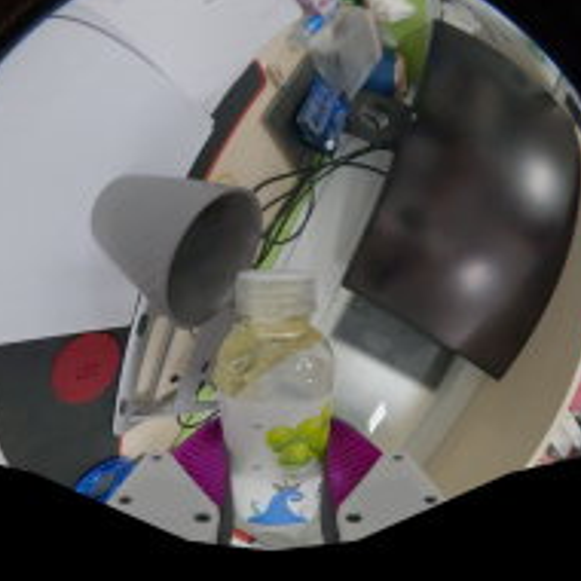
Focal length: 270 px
Question: Which has the lower depth value, the surface at (154,212) or the dark monitor @ (481,227)?
1: the surface at (154,212)
2: the dark monitor @ (481,227)
Answer: 1

Question: Which has the lower depth value, the surface at (316,194) or the surface at (200,99)?
1: the surface at (200,99)
2: the surface at (316,194)
Answer: 1

Question: Which has the lower depth value, the surface at (108,218) or the surface at (493,371)?
1: the surface at (493,371)
2: the surface at (108,218)
Answer: 2

Question: Which has the lower depth value, the surface at (484,243) or the surface at (402,472)?
1: the surface at (402,472)
2: the surface at (484,243)
Answer: 1

Question: Estimate the true distance between the surface at (484,243) and the dark monitor @ (481,227). No need to be exact.
Answer: 21 millimetres

Question: What distance separates the surface at (493,371) from the surface at (316,194)?
1: 215 millimetres
2: 813 millimetres
3: 111 millimetres
4: 418 millimetres
Answer: 4

